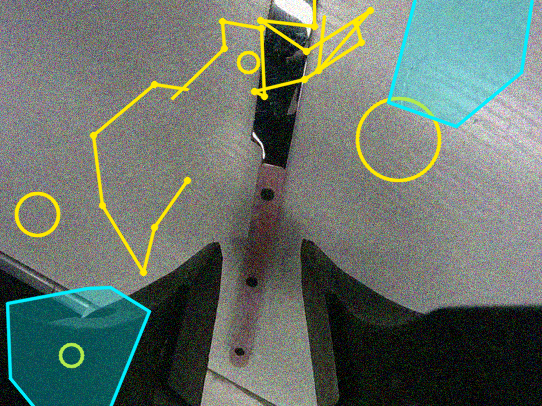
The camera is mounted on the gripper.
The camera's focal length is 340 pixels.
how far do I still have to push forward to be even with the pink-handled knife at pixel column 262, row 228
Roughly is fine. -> Roughly 10 millimetres
